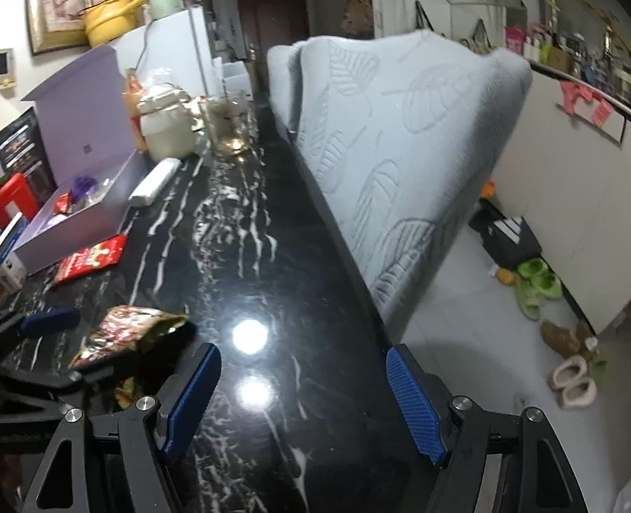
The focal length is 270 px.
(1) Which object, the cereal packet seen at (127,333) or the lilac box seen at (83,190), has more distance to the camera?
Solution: The lilac box.
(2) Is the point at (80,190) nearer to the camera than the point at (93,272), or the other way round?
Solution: The point at (93,272).
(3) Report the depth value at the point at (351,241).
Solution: Around 33.6 cm.
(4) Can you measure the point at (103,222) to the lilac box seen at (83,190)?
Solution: Around 18.1 cm.
